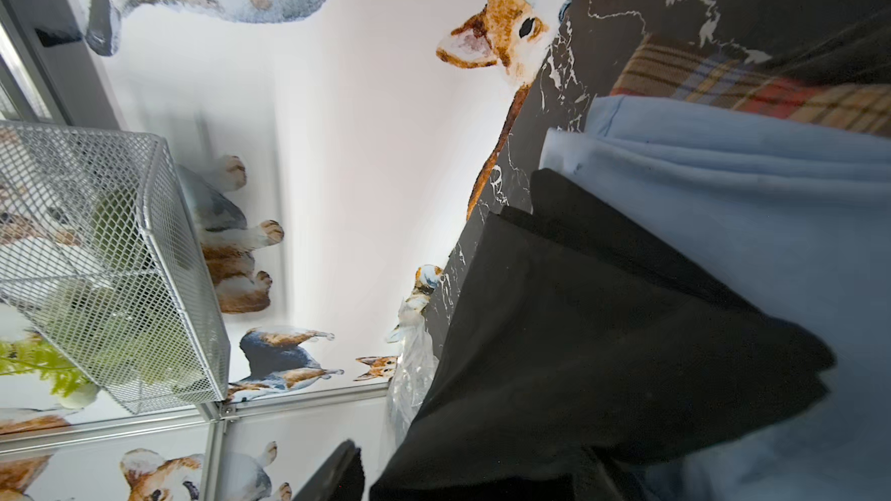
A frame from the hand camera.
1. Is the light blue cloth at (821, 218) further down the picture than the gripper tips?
no
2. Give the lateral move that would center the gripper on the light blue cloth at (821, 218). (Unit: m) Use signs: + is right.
0.097
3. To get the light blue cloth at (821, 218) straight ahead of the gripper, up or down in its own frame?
up
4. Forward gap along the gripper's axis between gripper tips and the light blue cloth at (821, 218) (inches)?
1.1
